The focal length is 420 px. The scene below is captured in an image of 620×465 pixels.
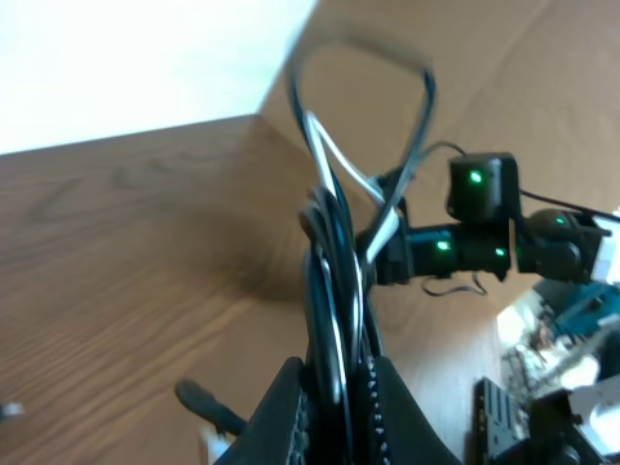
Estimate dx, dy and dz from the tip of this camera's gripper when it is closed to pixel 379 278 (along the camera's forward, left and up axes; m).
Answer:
(0.349, -0.068, -0.015)

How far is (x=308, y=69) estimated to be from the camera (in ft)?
3.294

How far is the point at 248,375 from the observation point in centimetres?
48.9

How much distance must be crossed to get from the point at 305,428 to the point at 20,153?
2.036ft

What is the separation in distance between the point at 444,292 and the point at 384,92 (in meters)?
0.482

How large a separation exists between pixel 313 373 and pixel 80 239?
1.640ft

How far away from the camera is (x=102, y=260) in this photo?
0.502 meters

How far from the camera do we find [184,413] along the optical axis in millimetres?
417

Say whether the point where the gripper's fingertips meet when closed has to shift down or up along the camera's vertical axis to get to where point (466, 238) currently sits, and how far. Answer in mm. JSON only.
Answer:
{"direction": "up", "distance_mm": 28}

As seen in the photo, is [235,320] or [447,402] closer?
[235,320]

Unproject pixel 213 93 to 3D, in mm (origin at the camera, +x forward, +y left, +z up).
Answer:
(862, 192, 281)

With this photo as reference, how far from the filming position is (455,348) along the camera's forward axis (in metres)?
0.781

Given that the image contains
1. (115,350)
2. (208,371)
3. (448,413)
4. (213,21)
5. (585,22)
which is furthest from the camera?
(585,22)

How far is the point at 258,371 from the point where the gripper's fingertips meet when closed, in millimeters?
432

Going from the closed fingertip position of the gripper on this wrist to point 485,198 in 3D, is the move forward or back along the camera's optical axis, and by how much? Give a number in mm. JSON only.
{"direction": "forward", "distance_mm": 306}

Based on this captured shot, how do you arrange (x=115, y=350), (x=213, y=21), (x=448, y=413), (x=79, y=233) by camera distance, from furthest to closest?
1. (x=213, y=21)
2. (x=448, y=413)
3. (x=79, y=233)
4. (x=115, y=350)

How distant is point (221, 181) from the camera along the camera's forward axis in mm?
771

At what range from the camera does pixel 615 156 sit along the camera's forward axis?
0.831 m

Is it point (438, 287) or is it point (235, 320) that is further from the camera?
point (438, 287)

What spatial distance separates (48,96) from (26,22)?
101mm

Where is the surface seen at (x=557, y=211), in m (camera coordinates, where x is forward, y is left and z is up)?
(0.422, -0.261, 0.022)

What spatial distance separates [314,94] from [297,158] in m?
0.158

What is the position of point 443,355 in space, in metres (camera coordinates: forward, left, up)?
(0.742, -0.243, -0.223)

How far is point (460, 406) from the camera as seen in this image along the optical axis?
65.7 centimetres

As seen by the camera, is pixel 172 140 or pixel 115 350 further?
pixel 172 140

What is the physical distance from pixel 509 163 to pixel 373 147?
2.098ft

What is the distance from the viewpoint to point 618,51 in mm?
767
